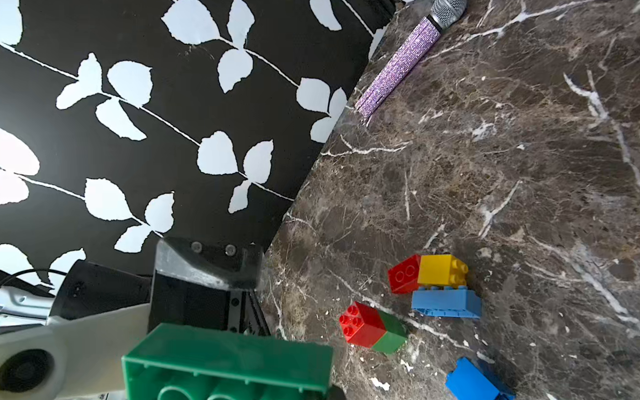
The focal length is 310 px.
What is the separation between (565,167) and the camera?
313 mm

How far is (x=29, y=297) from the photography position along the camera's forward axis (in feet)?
1.074

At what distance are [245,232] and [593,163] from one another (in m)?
0.698

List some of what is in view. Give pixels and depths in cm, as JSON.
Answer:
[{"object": "long dark green brick", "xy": [225, 386], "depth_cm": 8.5}, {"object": "mid bench", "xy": [595, 134], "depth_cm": 30.6}]

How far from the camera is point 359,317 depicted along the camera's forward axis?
1.103 ft

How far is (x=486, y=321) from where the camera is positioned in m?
0.305

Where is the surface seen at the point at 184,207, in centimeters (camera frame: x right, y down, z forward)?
(-32.5, 2.1, 73.6)

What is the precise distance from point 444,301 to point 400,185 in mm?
212

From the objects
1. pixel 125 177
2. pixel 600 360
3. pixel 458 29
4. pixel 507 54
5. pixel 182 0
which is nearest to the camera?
pixel 600 360

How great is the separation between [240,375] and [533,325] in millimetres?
296

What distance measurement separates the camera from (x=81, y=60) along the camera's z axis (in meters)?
0.593

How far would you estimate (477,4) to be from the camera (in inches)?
20.78

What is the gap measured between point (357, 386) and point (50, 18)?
763mm

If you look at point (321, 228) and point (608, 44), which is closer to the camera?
point (608, 44)

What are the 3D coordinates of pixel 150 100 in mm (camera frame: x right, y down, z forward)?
(-351, -190, 653)

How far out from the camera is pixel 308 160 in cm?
82.3

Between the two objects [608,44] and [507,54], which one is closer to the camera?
[608,44]

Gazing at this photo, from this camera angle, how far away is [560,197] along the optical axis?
30.4 cm
